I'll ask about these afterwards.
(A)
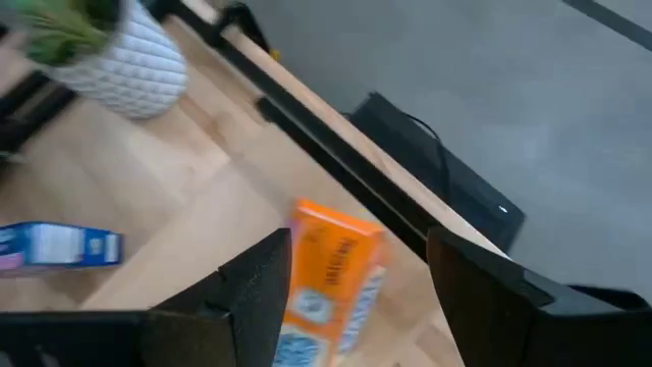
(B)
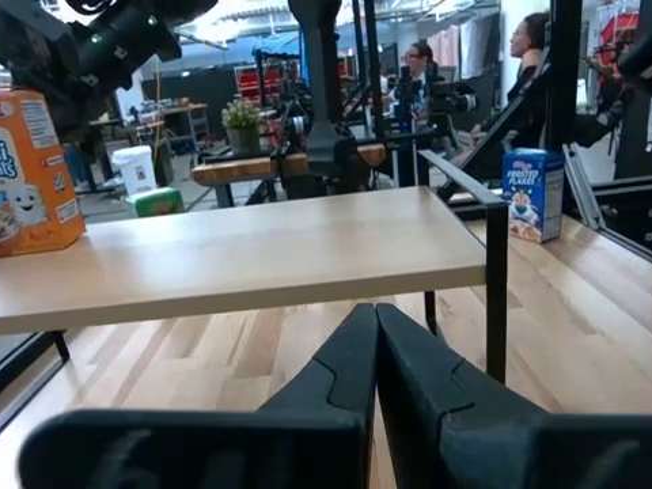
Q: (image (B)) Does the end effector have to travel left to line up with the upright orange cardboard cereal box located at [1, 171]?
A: Yep.
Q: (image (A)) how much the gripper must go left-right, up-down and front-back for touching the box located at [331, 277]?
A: Left 1.0 cm, down 1.7 cm, forward 0.4 cm.
